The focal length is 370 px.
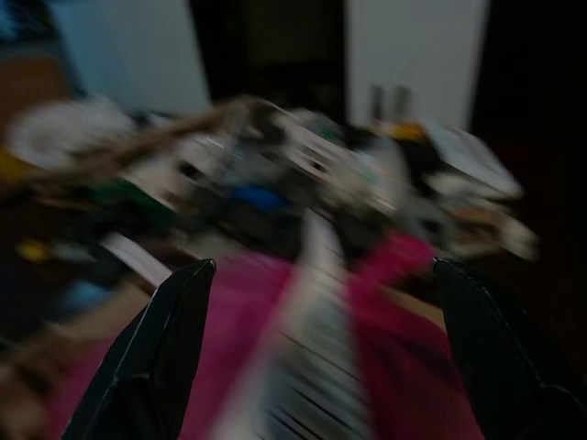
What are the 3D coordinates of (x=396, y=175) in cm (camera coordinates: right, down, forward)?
(12.7, -4.9, 44.9)

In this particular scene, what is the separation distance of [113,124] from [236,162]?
1.311ft

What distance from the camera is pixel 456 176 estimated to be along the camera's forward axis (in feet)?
1.704

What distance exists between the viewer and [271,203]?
1.278 feet

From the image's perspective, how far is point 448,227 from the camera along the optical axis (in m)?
0.392

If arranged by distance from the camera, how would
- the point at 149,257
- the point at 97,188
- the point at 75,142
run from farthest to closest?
the point at 75,142, the point at 97,188, the point at 149,257

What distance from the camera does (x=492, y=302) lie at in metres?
0.079

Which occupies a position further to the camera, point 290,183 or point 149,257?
point 290,183

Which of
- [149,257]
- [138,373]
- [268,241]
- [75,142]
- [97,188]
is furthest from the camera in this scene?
[75,142]

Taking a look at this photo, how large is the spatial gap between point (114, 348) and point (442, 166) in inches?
21.14

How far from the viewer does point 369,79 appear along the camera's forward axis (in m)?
0.884

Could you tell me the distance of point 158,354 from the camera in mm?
69

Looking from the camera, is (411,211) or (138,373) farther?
(411,211)

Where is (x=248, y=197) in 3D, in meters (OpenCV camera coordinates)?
(-0.046, -0.019, 0.389)

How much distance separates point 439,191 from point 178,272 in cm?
48.0

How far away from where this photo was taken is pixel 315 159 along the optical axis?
19.02 inches

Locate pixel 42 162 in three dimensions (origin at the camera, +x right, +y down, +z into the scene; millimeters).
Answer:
(-405, -86, 601)

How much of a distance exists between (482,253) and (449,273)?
1.181 feet

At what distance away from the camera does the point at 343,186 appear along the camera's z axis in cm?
43.6

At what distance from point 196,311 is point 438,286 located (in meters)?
0.068

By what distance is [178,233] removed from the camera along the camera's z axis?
383mm

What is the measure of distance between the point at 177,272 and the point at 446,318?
0.074m
